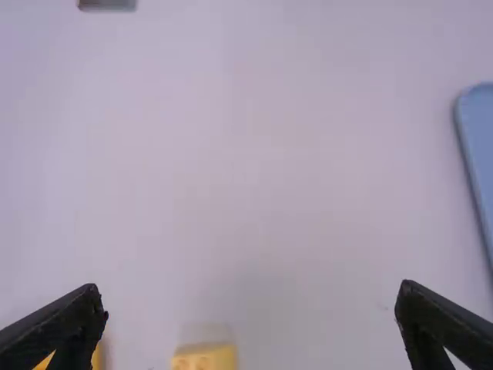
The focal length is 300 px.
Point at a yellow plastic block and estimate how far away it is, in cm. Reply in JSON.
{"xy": [206, 356], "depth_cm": 22.1}
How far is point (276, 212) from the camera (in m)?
0.27
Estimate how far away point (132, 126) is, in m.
0.29
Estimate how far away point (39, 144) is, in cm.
28.6
